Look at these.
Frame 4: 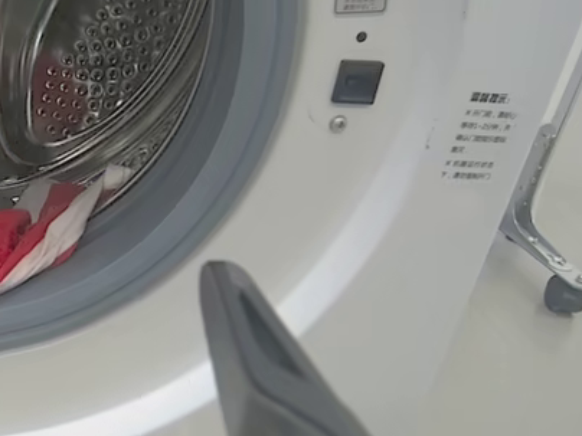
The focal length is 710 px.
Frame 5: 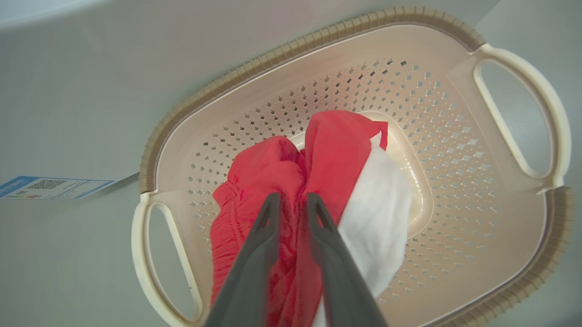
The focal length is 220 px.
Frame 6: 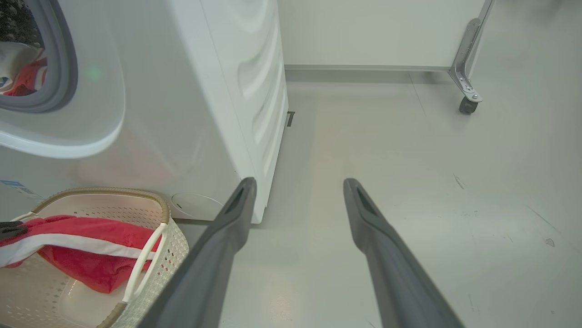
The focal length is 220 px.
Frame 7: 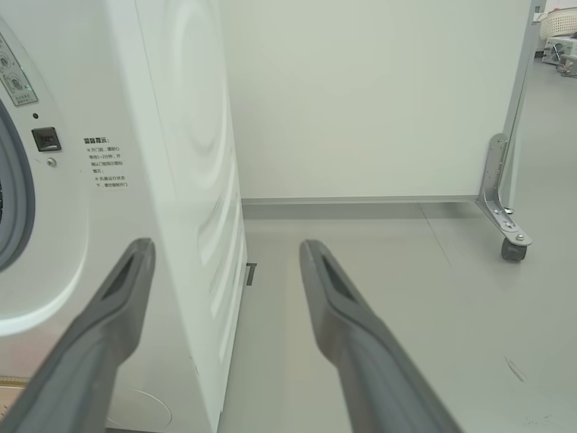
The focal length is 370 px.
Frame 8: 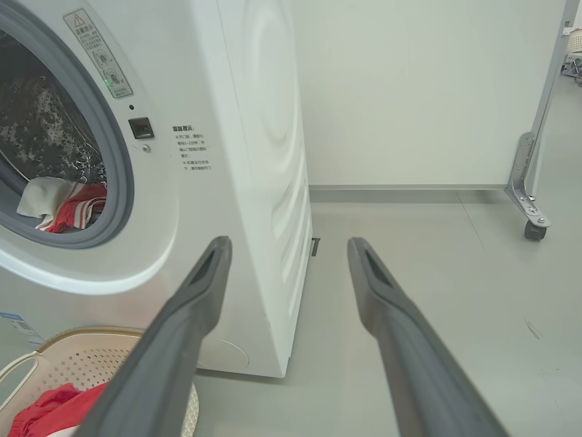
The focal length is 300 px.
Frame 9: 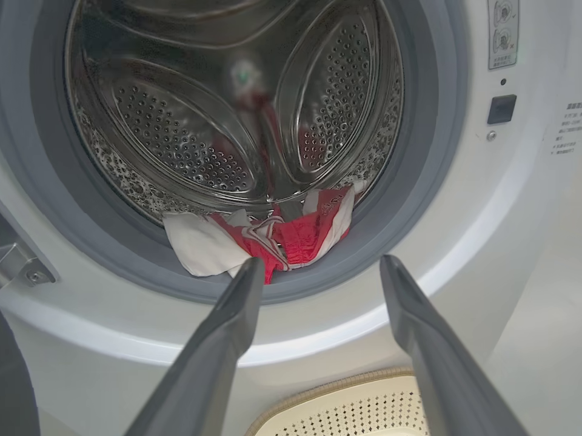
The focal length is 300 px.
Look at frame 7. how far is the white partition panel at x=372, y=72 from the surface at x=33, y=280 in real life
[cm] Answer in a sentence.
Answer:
In the real scene, the surface at x=33, y=280 and the white partition panel at x=372, y=72 are separated by 78.0 cm, point to point.
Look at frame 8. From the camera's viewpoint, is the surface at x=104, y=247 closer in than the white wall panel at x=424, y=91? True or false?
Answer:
true
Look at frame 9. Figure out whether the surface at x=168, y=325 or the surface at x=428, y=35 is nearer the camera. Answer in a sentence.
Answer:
Of the surface at x=428, y=35 and the surface at x=168, y=325, the lower depth value goes to the surface at x=428, y=35.
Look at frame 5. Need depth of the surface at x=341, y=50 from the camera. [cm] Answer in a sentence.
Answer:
The depth at the surface at x=341, y=50 is 18.3 cm.
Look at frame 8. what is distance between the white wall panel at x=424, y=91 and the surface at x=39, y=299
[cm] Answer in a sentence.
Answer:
From the white wall panel at x=424, y=91 to the surface at x=39, y=299 it is 97.3 cm.
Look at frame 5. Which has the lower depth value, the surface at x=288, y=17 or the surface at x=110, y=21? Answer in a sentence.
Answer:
Between the surface at x=288, y=17 and the surface at x=110, y=21, the lens is nearest to the surface at x=110, y=21.
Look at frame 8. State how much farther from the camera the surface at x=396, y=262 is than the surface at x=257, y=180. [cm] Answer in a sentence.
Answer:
The depth of the surface at x=396, y=262 minus the depth of the surface at x=257, y=180 comes out to 40.7 cm.
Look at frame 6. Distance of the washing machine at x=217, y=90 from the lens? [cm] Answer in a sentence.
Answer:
The distance from the camera to the washing machine at x=217, y=90 is 27.3 cm.
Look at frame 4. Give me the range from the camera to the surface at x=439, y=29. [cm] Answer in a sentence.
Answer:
The picture puts the surface at x=439, y=29 at a depth of 34.8 cm.
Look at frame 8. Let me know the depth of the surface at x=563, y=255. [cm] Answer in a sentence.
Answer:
The picture puts the surface at x=563, y=255 at a depth of 74.1 cm.
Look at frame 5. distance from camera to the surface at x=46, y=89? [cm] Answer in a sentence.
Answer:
The distance between the camera and the surface at x=46, y=89 comes out to 14.6 cm.
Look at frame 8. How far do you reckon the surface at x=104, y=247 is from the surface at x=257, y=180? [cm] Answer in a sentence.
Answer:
Measured in 3D, the distance from the surface at x=104, y=247 to the surface at x=257, y=180 is 25.1 cm.
